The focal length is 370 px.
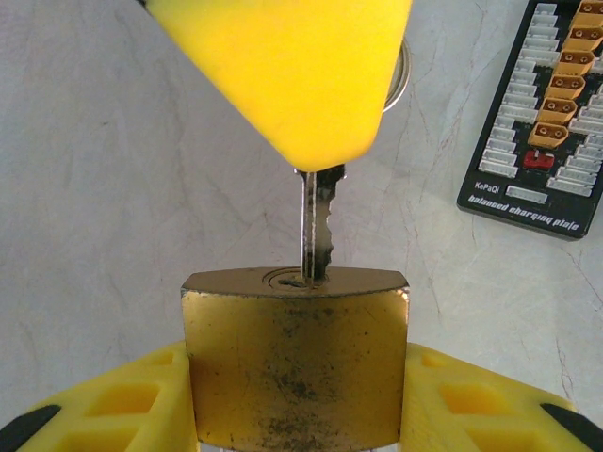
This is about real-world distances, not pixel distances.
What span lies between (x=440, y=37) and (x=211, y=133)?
19.4cm

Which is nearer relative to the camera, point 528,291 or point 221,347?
point 221,347

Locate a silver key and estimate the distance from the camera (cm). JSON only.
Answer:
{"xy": [318, 226], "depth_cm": 8.0}

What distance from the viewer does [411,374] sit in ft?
0.238

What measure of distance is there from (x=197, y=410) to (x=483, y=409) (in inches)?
1.98

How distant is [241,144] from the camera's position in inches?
12.21

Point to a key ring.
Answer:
[402,75]

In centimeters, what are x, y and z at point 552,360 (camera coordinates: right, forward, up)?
(14.6, 20.8, -7.6)

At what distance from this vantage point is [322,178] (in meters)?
0.077

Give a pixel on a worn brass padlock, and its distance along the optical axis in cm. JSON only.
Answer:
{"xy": [297, 363], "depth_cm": 7.3}

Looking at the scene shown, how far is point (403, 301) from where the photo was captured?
0.074 metres

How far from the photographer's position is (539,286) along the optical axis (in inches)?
8.46

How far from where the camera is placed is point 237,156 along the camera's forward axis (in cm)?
31.0

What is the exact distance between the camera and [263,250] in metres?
0.290

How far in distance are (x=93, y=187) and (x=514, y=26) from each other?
38.7 cm

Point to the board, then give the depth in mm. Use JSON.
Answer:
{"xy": [546, 113], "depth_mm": 203}

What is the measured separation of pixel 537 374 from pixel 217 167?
0.269 meters

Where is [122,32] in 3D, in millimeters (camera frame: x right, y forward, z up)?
(-183, 388, 206)

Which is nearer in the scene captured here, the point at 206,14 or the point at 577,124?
the point at 206,14

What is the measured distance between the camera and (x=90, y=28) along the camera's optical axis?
1.345 feet

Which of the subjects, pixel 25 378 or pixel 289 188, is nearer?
pixel 289 188
